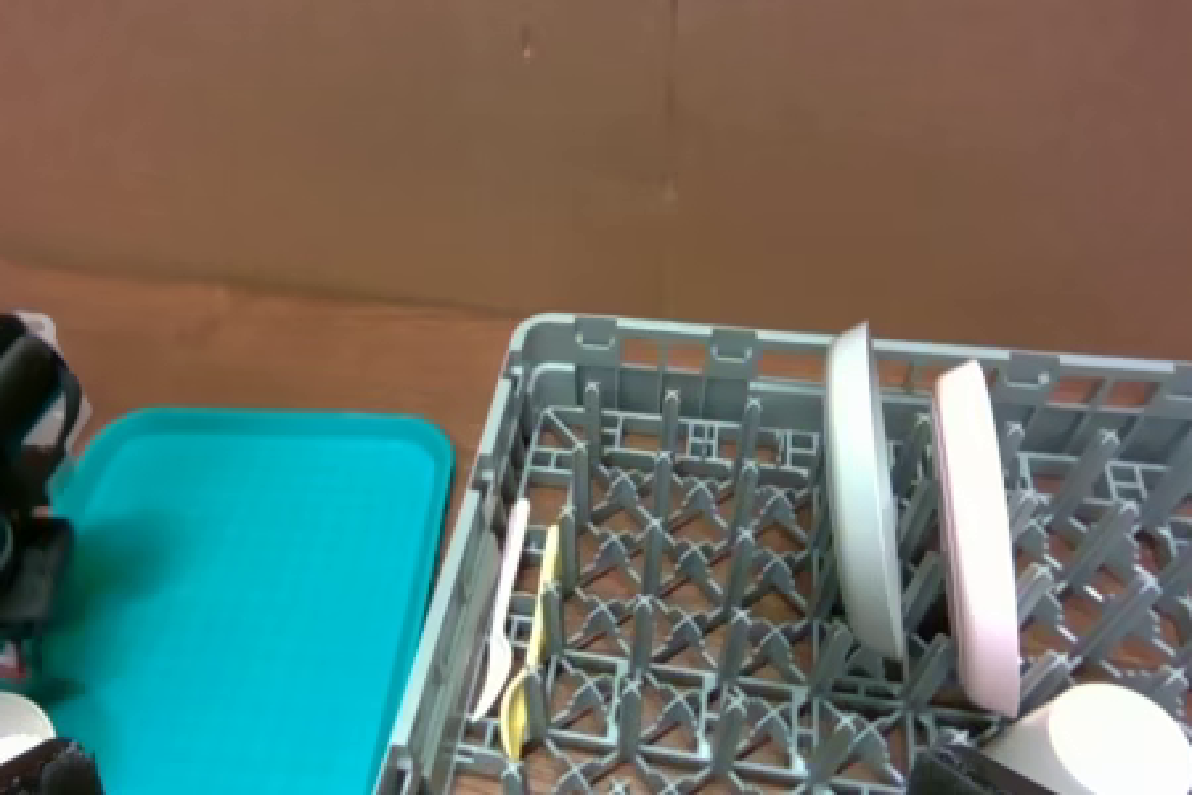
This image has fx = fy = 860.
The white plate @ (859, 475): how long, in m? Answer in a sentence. Tip to tip, the white plate @ (859, 475) measures about 0.158 m.
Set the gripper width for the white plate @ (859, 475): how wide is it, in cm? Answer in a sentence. The physical width of the white plate @ (859, 475) comes out to 2.8 cm.
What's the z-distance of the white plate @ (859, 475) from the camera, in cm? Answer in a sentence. The depth of the white plate @ (859, 475) is 39.1 cm.
